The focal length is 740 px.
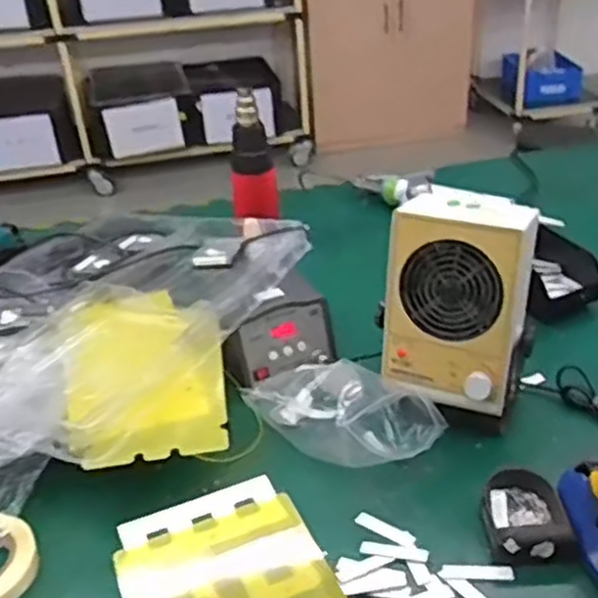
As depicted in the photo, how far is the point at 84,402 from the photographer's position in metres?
0.76

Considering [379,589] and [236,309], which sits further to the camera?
[236,309]

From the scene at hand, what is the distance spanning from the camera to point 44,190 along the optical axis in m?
2.81

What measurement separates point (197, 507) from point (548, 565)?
0.33 meters

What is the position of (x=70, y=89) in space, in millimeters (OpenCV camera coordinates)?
(-822, -757, 2763)

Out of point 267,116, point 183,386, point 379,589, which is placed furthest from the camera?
point 267,116

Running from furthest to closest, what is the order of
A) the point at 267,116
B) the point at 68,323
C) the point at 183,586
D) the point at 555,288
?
the point at 267,116, the point at 555,288, the point at 68,323, the point at 183,586

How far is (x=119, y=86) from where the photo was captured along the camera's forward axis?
277.1 cm

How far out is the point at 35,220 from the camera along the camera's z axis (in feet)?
9.18

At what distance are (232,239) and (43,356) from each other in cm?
31.0

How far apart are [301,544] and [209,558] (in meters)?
0.07

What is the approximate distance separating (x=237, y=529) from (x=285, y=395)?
0.33 m

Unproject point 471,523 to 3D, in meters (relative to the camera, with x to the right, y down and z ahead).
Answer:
(0.169, 0.220, 0.710)

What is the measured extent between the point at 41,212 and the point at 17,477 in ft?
7.38

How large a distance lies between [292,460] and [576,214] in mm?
870

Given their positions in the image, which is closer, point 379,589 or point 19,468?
point 379,589

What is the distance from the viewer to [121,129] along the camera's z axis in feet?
9.23

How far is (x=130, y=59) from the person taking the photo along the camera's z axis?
2.74 m

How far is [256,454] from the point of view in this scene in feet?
2.67

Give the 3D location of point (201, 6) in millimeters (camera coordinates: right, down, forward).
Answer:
(-346, -1045, 2706)

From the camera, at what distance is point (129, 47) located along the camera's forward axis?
2.74 m

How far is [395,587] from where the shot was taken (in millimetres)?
654

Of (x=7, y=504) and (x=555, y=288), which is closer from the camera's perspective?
(x=7, y=504)
